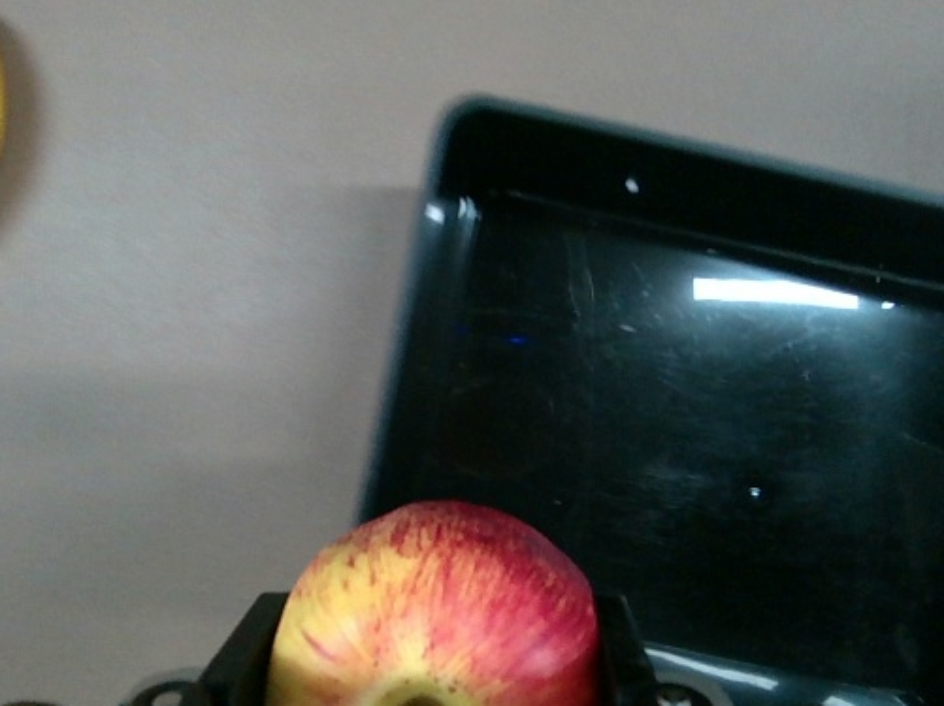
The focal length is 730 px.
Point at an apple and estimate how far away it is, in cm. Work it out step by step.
Pixel: (436, 678)
Edges: (272, 660), (598, 660)
Size in the image = 598 − 272 = 326 px
Physical size ≈ 5.9 cm
Distance from the camera = focal length × physical size ÷ size in the image = 730 × 5.9 ÷ 326 = 13.2 cm
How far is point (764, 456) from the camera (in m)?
0.325
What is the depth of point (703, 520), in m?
0.328
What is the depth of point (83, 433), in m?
0.341
